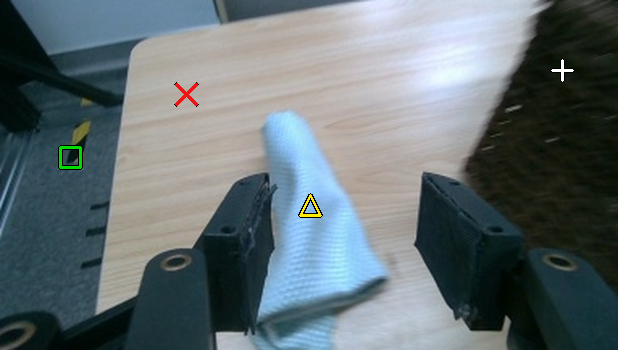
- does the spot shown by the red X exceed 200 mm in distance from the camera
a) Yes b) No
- a)
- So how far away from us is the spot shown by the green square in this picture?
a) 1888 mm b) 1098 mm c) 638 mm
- b)
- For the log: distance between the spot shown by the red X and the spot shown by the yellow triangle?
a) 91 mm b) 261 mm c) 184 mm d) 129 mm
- c)
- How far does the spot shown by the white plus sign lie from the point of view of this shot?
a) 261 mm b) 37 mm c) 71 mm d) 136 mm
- d)
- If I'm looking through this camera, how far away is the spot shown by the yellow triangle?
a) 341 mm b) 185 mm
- b)
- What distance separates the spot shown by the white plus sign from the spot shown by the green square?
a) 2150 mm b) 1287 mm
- b)
